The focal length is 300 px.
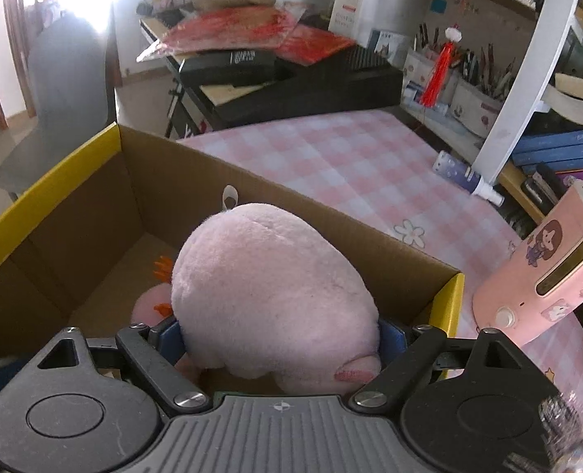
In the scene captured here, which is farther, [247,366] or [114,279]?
[114,279]

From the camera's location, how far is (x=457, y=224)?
1.115ft

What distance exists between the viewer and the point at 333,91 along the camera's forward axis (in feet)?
1.474

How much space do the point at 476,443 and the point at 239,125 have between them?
0.433m

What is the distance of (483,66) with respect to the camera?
18.41 inches

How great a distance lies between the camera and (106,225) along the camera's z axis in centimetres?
20.9

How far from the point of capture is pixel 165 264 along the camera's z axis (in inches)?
7.78

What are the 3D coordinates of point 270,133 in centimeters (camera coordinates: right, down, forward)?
(-2.8, -13.9, 39.9)

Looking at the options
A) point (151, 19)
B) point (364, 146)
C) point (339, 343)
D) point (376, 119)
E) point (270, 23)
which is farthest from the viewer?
point (151, 19)

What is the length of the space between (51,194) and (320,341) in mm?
176

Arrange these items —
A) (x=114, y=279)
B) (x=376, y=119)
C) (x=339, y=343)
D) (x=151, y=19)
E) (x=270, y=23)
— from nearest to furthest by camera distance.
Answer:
1. (x=339, y=343)
2. (x=114, y=279)
3. (x=376, y=119)
4. (x=270, y=23)
5. (x=151, y=19)

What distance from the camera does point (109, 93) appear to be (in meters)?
0.807

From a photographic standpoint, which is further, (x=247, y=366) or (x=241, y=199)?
(x=241, y=199)

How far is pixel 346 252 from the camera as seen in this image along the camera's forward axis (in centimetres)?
16.2

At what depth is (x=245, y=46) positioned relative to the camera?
49.4cm

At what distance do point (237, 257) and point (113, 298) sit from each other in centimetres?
18.1

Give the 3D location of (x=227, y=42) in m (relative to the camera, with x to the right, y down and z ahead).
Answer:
(-0.125, -0.393, 0.520)

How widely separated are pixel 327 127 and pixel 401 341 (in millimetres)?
388

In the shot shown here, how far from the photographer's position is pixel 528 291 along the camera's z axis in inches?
7.65

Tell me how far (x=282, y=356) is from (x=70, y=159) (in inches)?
6.69

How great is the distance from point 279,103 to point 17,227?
0.380 metres

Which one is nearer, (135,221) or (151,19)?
(135,221)

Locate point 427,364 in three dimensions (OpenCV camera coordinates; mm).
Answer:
(36, 33, 69)
